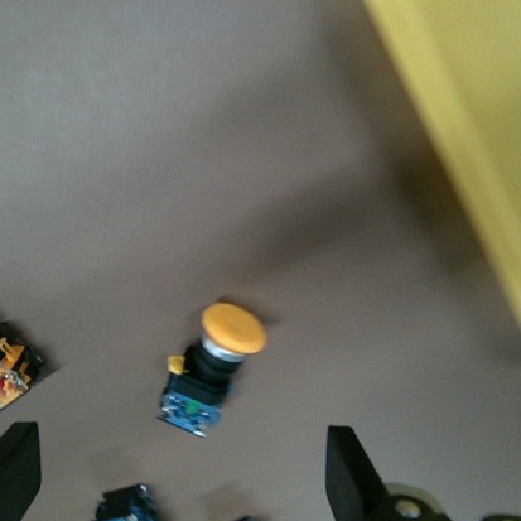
> Gripper needs to go left or right to reach the yellow button at (235, 328)? Return JSON.
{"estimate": "right"}
> I'm trying to aim at the yellow tray at (503, 40) — tell me the sideways and up/down shift. Answer in cm. Return JSON. Positive means right and down.
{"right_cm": 14.8, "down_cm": -15.5}
> How far should I advance the hand so its fingertips are level with the yellow button at (235, 328) in cm? Return JSON.
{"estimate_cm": 11.0}
